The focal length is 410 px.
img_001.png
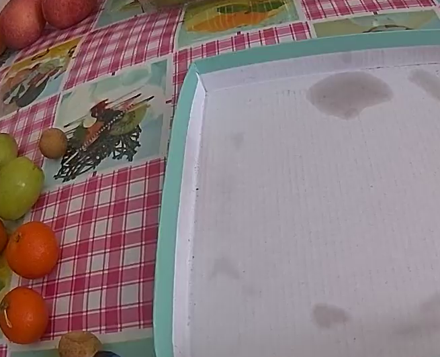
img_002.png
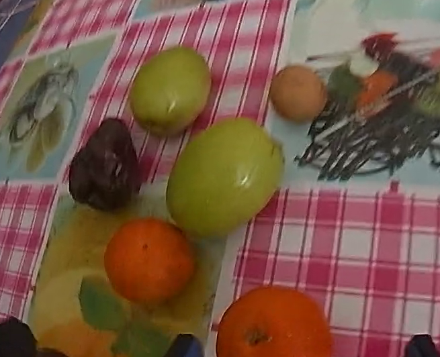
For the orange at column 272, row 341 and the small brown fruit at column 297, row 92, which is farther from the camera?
Between the orange at column 272, row 341 and the small brown fruit at column 297, row 92, the one lying at greater depth is the small brown fruit.
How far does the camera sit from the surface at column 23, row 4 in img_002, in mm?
The depth of the surface at column 23, row 4 in img_002 is 425mm.
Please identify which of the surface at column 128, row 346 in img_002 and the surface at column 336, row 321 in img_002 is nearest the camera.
Between the surface at column 336, row 321 in img_002 and the surface at column 128, row 346 in img_002, the nearer to the camera turns out to be the surface at column 336, row 321 in img_002.
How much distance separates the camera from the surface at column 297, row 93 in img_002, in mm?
In camera coordinates, the surface at column 297, row 93 in img_002 has a depth of 170mm.
